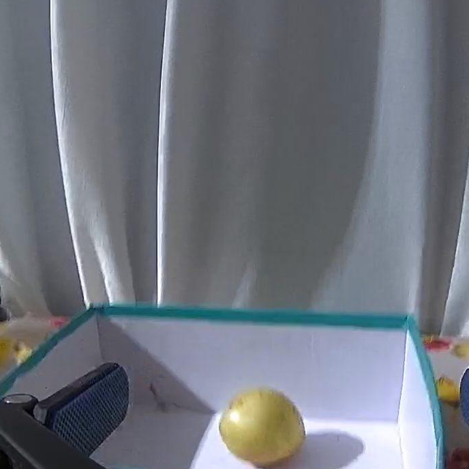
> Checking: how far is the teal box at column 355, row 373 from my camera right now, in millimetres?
429 mm
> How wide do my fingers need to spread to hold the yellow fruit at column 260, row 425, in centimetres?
6.4 cm
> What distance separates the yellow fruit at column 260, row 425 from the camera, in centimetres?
37.4 cm
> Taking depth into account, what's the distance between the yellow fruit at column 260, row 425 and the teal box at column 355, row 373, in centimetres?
10.0 cm
